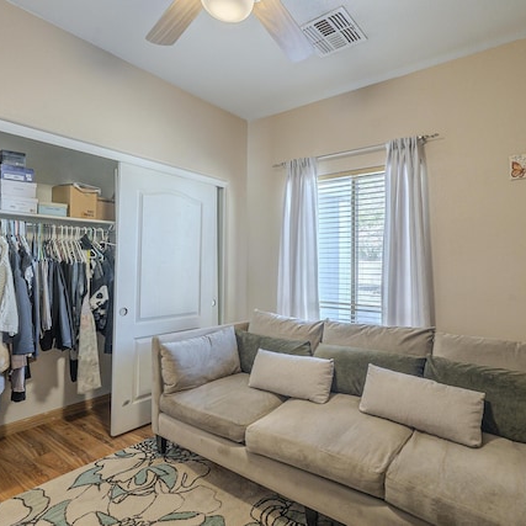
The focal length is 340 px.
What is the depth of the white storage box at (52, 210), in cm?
266.8
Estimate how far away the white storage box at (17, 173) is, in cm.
245.5
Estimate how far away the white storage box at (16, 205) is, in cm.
246.3
